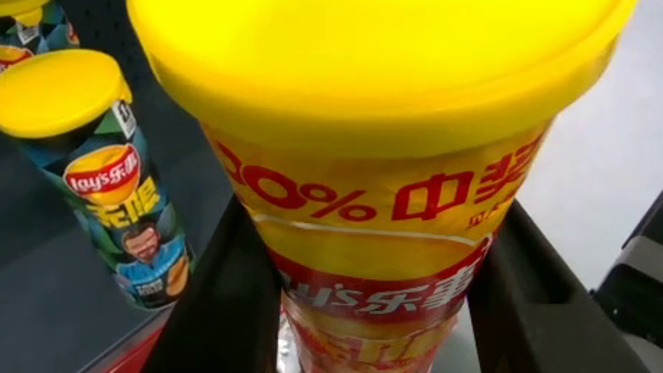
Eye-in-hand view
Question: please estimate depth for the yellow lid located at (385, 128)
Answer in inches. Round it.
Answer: 2 in

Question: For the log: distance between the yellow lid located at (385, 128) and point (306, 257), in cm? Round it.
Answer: 3 cm

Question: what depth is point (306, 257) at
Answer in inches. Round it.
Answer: 3 in

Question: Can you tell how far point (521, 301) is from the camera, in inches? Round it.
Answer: 3 in

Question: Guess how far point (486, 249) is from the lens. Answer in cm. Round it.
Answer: 9 cm

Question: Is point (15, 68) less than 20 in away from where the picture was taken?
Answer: yes

